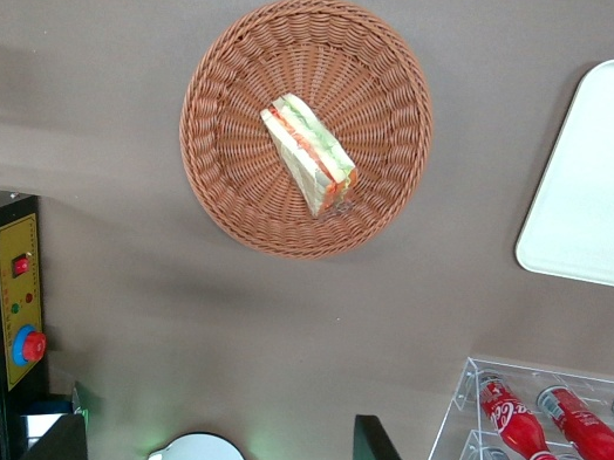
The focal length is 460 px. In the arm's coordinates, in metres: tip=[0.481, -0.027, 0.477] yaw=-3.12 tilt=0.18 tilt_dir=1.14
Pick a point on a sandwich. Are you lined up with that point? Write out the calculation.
Sandwich: pixel (308, 153)
Where the gripper would land: (272, 205)
Offset right in the image ≈ 0.043 m
Offset up in the image ≈ 0.071 m
Image right, in the arm's axes = (cos(yaw), sin(yaw)) = (cos(-3.12), sin(-3.12)) = (-1.000, -0.022)
Image up, in the arm's axes = (-sin(yaw), cos(yaw)) = (0.022, -1.000)
Move = offset right * image right + offset up * image up = 0.043 * (-1.000, -0.022) + 0.071 * (0.022, -1.000) = (-0.041, -0.072) m
Target = tip + move = (0.481, -0.027) + (-0.041, -0.072) = (0.440, -0.099) m
Length of the move = sqrt((-0.041)^2 + (-0.072)^2) = 0.083 m
Lined up (within 0.02 m)? 0.083 >= 0.02, so no
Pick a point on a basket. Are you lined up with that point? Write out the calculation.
Basket: pixel (231, 200)
Where the gripper would land: (272, 205)
Offset right in the image ≈ -0.052 m
Offset up in the image ≈ 0.008 m
Image right, in the arm's axes = (cos(yaw), sin(yaw)) = (cos(-3.12), sin(-3.12)) = (-1.000, -0.022)
Image up, in the arm's axes = (-sin(yaw), cos(yaw)) = (0.022, -1.000)
Move = offset right * image right + offset up * image up = -0.052 * (-1.000, -0.022) + 0.008 * (0.022, -1.000) = (0.052, -0.007) m
Target = tip + move = (0.481, -0.027) + (0.052, -0.007) = (0.533, -0.034) m
Length of the move = sqrt(0.052^2 + (-0.007)^2) = 0.052 m
Lined up (within 0.02 m)? 0.052 >= 0.02, so no
